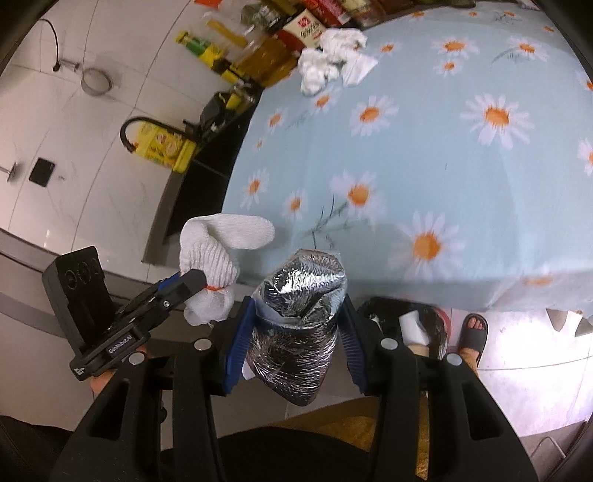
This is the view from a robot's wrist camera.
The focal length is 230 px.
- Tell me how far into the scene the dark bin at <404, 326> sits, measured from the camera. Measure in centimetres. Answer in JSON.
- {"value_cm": 44.4}
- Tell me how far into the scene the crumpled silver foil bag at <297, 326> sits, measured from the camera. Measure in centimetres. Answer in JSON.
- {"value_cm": 10.5}
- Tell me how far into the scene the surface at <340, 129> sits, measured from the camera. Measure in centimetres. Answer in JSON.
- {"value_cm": 22.6}
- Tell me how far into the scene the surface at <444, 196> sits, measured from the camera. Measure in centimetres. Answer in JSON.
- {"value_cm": 13.4}
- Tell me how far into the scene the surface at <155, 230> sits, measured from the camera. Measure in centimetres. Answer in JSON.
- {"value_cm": 67.7}
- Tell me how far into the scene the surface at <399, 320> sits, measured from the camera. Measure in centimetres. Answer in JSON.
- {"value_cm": 49.3}
